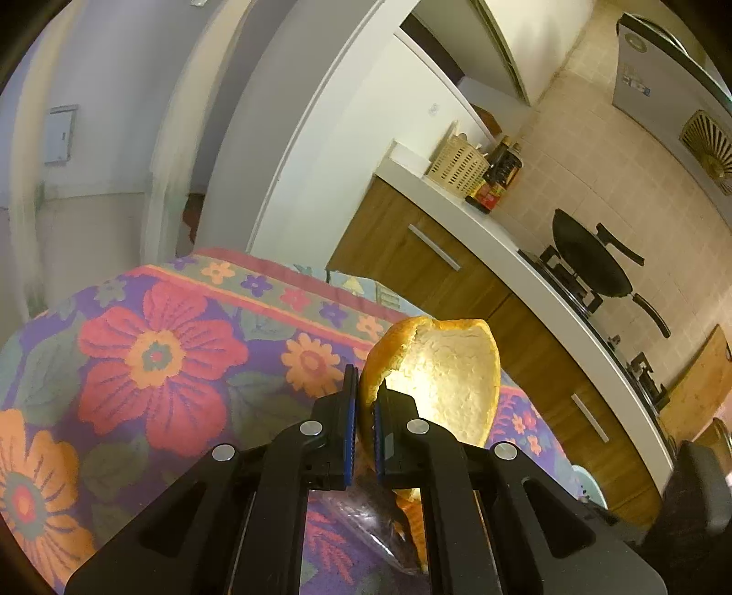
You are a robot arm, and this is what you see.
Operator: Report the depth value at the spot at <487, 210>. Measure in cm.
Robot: 88.6 centimetres
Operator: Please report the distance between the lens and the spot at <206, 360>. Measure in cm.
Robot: 16.4 centimetres
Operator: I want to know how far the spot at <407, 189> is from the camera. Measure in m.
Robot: 0.560 metres
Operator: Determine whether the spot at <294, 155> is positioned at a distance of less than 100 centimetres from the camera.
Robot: yep
